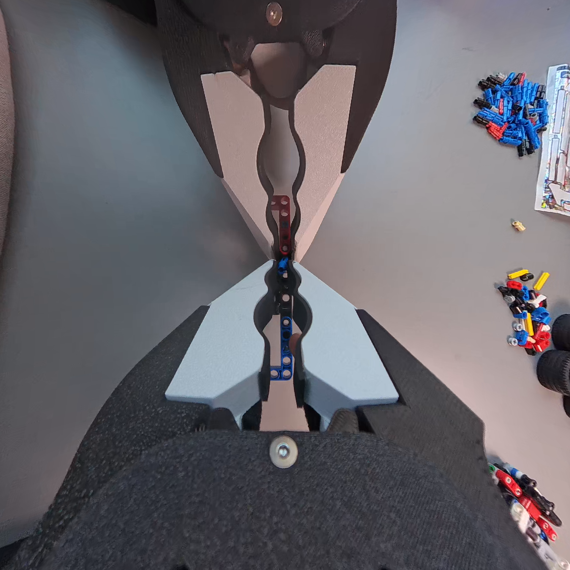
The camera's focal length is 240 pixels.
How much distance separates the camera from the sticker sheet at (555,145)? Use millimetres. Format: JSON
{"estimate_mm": 259}
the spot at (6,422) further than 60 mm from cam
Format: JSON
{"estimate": true}
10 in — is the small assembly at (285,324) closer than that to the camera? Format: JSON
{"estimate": true}
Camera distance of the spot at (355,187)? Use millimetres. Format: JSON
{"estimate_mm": 206}
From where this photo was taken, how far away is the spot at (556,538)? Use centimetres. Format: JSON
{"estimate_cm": 25.5}
